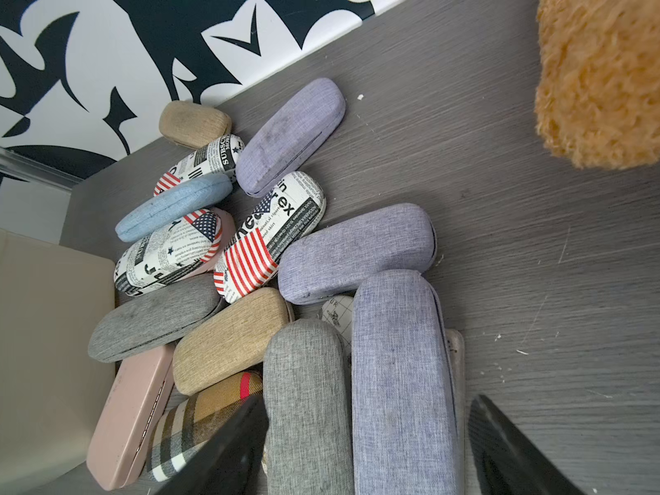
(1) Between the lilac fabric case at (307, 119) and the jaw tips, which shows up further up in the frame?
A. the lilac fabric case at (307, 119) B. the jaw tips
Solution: A
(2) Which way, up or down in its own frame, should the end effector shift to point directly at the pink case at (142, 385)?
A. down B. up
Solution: A
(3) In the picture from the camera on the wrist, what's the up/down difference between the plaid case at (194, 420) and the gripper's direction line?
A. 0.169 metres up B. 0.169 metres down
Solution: B
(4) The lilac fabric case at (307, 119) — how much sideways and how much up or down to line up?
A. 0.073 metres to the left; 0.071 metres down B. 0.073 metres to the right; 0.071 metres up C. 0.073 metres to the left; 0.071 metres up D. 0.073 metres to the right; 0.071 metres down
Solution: C
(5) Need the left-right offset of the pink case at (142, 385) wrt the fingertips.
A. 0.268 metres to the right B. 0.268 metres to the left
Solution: B
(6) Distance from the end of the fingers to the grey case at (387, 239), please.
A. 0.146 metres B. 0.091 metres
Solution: A
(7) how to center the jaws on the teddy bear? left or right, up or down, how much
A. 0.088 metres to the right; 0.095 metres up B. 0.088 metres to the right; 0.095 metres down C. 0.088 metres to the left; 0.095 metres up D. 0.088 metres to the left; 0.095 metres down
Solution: A
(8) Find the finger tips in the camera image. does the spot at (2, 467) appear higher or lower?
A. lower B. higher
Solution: A
